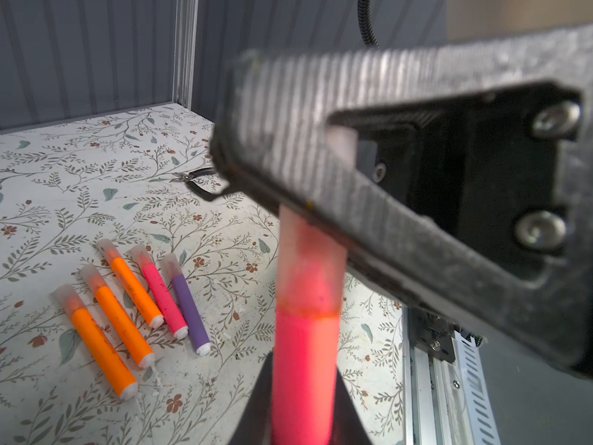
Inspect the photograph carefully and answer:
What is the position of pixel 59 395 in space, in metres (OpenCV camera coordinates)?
(-0.201, 0.136, 0.211)

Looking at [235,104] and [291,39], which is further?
[291,39]

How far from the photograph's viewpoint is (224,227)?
0.422 meters

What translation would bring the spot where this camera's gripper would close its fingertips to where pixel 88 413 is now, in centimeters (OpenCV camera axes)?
(-17.4, 9.8, 11.5)

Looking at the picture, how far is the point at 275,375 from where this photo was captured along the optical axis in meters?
0.056

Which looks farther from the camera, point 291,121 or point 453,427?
point 453,427

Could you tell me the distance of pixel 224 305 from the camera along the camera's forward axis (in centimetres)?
32.0

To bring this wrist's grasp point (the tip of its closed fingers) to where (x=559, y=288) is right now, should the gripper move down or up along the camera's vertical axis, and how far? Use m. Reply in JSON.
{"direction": "up", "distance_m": 0.039}

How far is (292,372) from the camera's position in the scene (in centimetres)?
5.3

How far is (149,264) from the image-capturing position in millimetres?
310

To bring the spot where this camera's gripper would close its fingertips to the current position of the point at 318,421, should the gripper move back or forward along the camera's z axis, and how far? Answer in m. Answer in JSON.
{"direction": "back", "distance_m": 0.038}

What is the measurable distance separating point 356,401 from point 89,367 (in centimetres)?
27.7

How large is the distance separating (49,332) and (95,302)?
4.1 centimetres

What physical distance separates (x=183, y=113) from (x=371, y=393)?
723 millimetres

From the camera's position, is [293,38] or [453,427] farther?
[293,38]

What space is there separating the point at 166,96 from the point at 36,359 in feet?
2.309

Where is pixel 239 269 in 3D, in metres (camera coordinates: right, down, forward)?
(-0.084, 0.065, 0.369)

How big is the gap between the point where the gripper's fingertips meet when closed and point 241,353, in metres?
0.220

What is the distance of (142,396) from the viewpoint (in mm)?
229

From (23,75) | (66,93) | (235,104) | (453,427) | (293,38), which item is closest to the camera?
(235,104)

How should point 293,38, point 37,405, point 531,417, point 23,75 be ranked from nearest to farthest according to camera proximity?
1. point 37,405
2. point 531,417
3. point 23,75
4. point 293,38

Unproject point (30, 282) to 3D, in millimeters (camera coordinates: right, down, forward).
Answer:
(-282, 59, 264)

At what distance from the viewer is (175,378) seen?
24.7 cm

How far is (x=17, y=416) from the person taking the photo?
0.639ft

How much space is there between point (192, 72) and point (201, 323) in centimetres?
71.7

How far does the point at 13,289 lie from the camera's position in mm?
255

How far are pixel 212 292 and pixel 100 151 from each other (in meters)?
0.345
